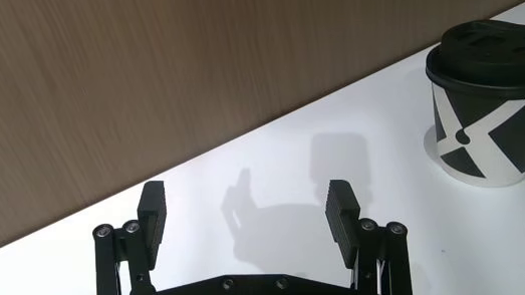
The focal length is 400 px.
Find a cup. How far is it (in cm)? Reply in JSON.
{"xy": [490, 68], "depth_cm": 24.8}
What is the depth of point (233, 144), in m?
0.425
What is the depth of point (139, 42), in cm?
34.5
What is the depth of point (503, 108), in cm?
25.5
